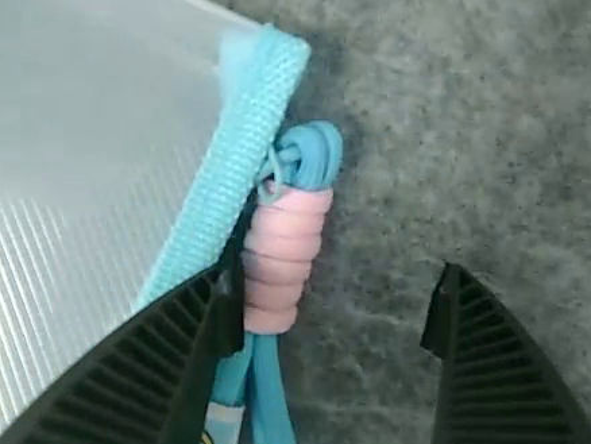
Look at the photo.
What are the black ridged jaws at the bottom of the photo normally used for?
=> Gripping and holding objects
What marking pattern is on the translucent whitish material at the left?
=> It has fine parallel stripes.
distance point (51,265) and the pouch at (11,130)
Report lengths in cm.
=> Approx. 3.2 centimeters.
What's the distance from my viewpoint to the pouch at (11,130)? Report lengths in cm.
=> Approx. 13.7 centimeters.
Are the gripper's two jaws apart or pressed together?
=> Apart
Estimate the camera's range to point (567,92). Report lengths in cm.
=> Approx. 14.3 centimeters.
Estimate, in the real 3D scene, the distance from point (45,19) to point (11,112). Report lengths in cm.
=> Approx. 2.3 centimeters.
